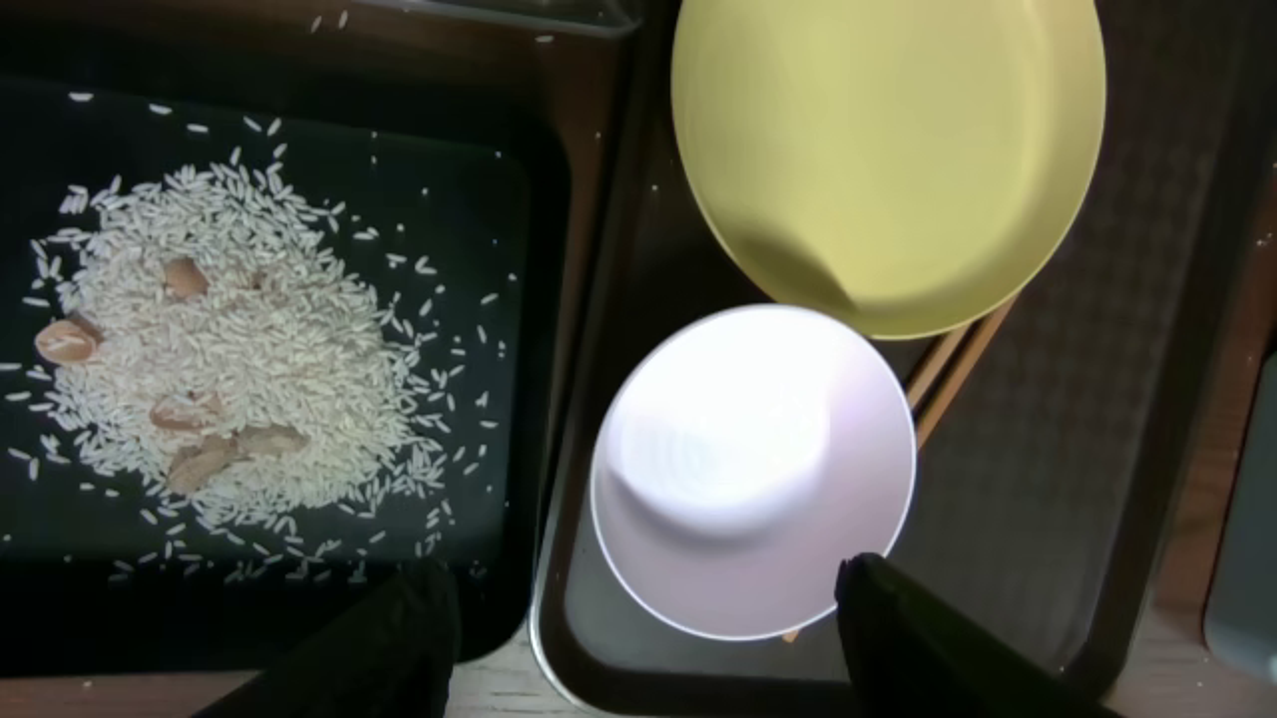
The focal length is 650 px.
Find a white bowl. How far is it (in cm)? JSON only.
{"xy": [751, 475], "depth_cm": 27.0}
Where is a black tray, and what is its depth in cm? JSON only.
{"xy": [459, 146], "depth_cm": 23.0}
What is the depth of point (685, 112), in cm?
23.9
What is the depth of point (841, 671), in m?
0.30
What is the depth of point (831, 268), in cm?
26.7
